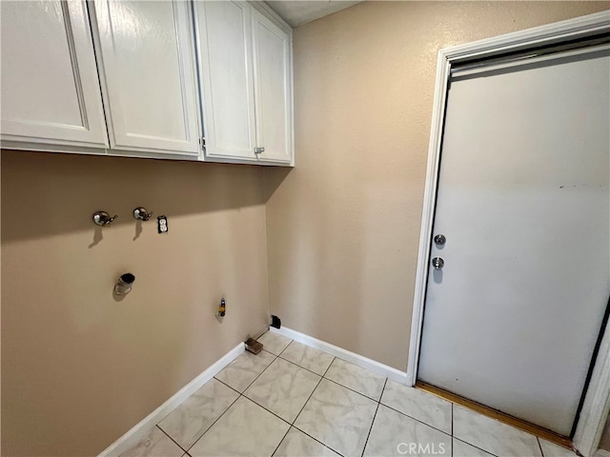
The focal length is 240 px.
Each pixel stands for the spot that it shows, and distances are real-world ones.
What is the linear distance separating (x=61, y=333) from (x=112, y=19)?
1.20m

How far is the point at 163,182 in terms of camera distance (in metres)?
1.29

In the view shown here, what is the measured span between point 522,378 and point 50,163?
8.17 feet

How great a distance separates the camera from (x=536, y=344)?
1.30 meters

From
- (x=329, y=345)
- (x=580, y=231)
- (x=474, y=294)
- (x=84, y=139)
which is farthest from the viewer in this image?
(x=329, y=345)

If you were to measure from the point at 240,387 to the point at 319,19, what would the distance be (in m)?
2.41

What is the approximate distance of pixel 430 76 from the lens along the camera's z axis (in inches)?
48.6

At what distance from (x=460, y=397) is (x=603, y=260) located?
3.60 feet

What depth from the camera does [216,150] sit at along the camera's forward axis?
118 centimetres

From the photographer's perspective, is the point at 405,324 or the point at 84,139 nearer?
the point at 84,139

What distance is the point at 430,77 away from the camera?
4.05 feet

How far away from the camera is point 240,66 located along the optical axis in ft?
4.12

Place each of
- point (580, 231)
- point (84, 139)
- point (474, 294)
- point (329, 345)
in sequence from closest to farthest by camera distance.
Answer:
point (84, 139) < point (580, 231) < point (474, 294) < point (329, 345)

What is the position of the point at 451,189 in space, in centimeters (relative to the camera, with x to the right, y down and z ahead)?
(82, -22, 136)

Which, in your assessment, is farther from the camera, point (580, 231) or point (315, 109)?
point (315, 109)

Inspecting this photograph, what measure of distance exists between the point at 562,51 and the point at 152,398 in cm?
267

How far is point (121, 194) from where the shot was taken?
113 centimetres

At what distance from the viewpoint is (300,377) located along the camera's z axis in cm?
170

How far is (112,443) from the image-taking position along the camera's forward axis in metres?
1.21

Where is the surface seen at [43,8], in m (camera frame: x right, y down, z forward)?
(-0.72, -0.61, 0.67)

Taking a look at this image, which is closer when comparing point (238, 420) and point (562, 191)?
point (562, 191)

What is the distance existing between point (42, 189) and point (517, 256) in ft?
7.06

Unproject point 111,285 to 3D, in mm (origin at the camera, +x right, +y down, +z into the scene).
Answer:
(-905, 266, 1132)
